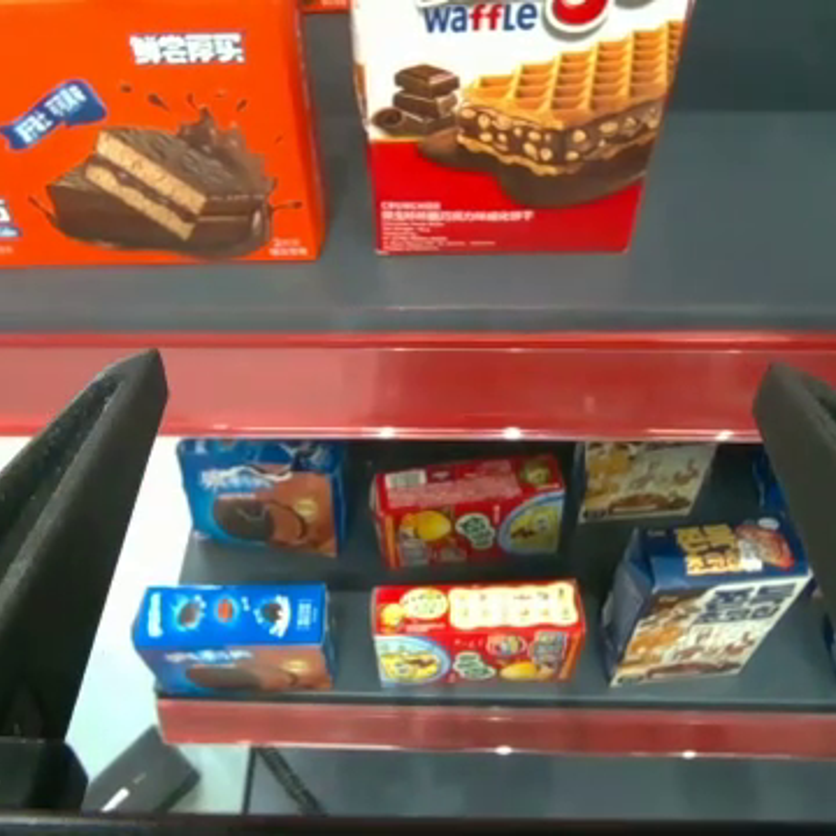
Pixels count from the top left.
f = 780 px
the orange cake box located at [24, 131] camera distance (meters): 0.250
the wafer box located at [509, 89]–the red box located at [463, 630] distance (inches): 14.8
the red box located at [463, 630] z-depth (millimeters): 524
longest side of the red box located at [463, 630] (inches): 5.5
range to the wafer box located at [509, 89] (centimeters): 23.6
